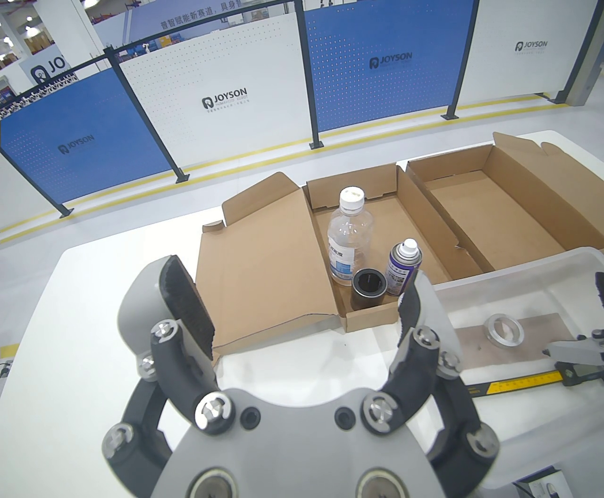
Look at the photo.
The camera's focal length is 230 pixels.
(1) How wide does the hand have to open to take the bottle @ (351, 223)? Answer in cm. Return JSON.
Solution: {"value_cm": 6.1}
(2) Which is the more faraway one, the cardboard box @ (516, 201) or the bottle @ (351, 223)? Return JSON.
Solution: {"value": "cardboard box"}
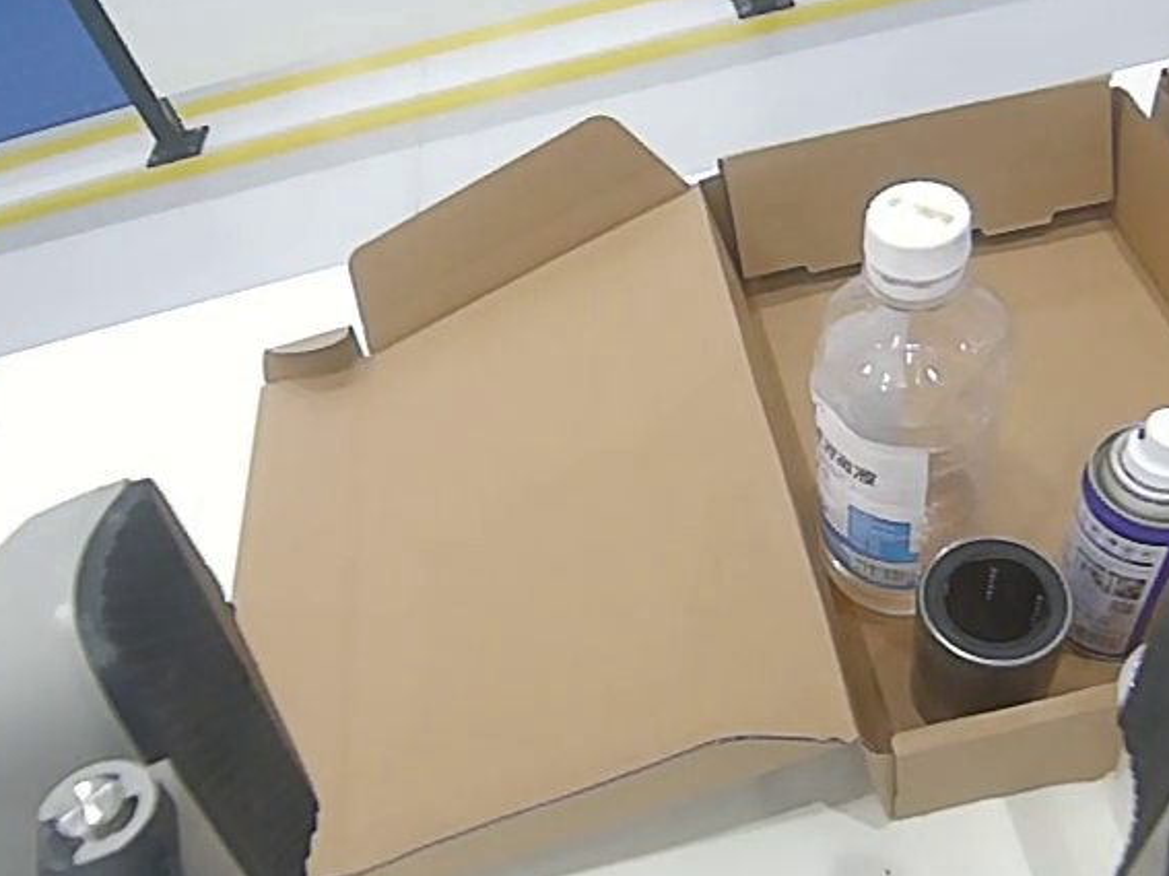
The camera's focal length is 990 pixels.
(3) How wide does the hand have to open to take the black cylinder? Answer in cm. Return JSON.
Solution: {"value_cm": 4.7}
